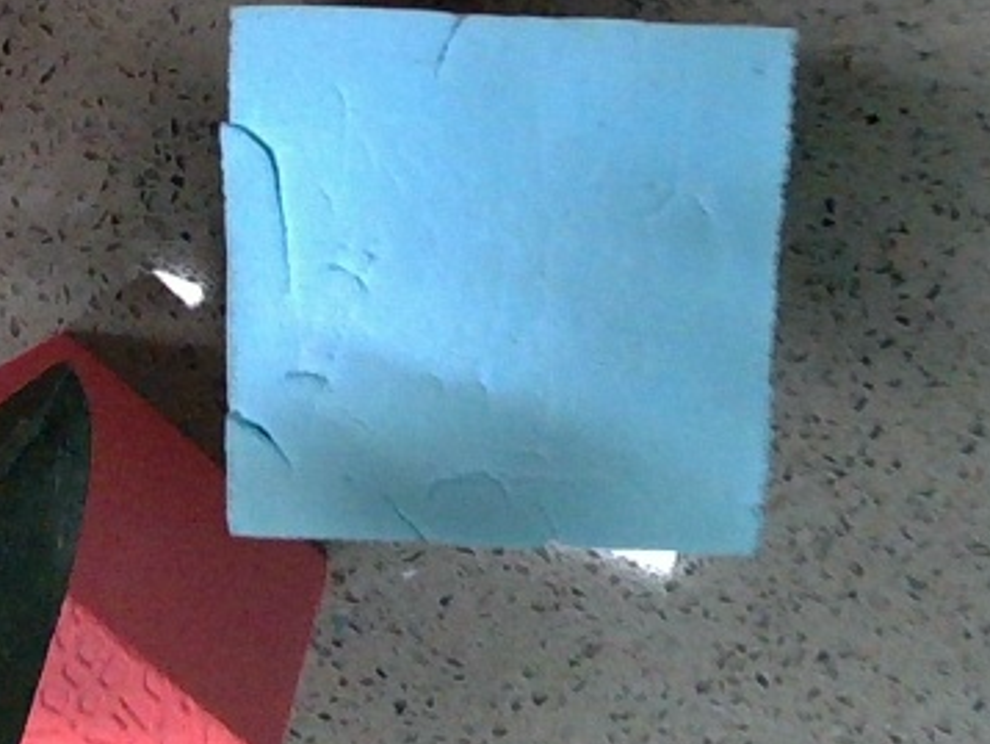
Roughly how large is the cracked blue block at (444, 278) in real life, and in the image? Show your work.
True size: about 5.8 cm
Opposite edges: (230, 269), (774, 294)
Size in pixels = sqrt((774 - 230)^2 + (294 - 269)^2) = 545 px
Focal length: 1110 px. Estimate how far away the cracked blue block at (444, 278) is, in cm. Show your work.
Distance from the camera = focal length * true size / size in pixels = 1110 * 5.8 / 545 = 11.8 cm
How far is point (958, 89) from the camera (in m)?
0.176
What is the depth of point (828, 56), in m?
0.175
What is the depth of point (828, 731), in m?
0.182
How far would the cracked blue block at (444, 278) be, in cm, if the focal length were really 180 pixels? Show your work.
Distance from the camera = focal length * true size / size in pixels = 180 * 5.8 / 545 = 1.9 cm
